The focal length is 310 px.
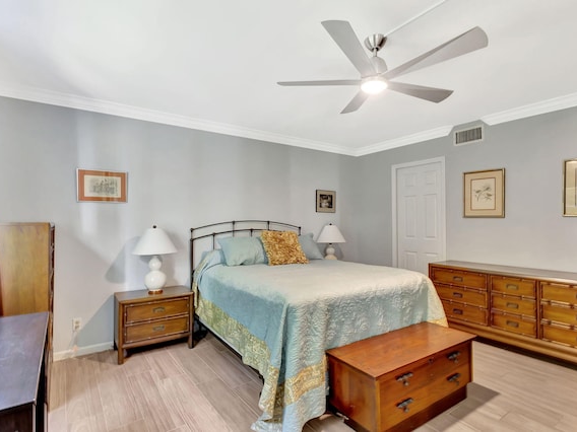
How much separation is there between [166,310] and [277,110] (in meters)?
2.36

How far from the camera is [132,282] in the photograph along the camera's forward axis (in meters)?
3.37

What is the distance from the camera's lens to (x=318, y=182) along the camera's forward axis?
487 cm

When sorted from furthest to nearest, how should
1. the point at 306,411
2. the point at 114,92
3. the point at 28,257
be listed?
the point at 114,92
the point at 28,257
the point at 306,411

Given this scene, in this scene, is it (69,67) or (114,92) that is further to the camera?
(114,92)

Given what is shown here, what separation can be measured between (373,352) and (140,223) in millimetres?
2666

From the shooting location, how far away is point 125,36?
2.04 meters

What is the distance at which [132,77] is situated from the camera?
2628mm

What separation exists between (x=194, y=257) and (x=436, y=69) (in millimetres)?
3074

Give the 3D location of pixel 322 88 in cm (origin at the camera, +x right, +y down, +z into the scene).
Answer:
(31, -115, 283)

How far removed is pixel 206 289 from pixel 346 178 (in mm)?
3022

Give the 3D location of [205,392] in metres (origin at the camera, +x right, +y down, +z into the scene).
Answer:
(-0.63, 1.35, 2.42)

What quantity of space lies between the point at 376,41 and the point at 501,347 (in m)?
3.23

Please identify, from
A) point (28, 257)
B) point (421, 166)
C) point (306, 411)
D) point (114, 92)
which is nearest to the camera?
point (306, 411)

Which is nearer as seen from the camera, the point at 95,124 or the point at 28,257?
the point at 28,257

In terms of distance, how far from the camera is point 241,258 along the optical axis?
3.43 meters

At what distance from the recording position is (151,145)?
11.5 ft

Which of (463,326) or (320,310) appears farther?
(463,326)

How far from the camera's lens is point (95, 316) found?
3.19m

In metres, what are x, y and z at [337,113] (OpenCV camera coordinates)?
(0.55, -1.15, 3.48)

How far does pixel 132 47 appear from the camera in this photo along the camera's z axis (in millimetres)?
2167

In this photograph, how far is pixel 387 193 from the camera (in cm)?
477

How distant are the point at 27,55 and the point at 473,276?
4.37m
